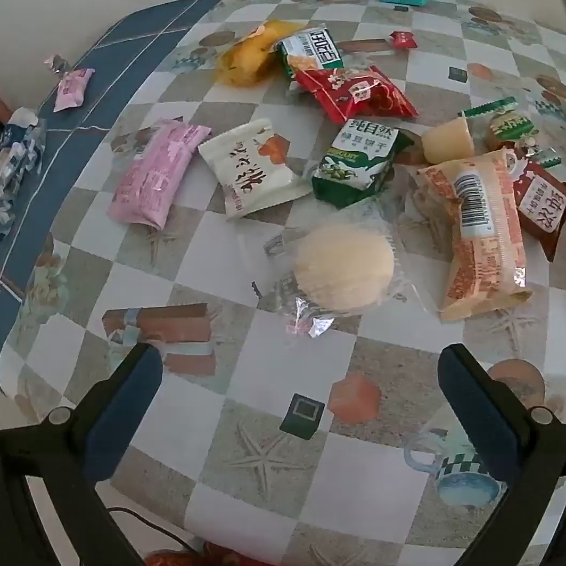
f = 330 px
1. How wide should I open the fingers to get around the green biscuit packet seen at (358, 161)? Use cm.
5.2 centimetres
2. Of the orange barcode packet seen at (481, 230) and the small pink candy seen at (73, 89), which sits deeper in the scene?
the small pink candy
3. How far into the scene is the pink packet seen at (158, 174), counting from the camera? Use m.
0.256 metres
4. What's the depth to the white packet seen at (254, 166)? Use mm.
259 millimetres
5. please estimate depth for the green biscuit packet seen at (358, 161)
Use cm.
23.7 centimetres
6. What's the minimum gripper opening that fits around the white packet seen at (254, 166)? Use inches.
2.5 inches
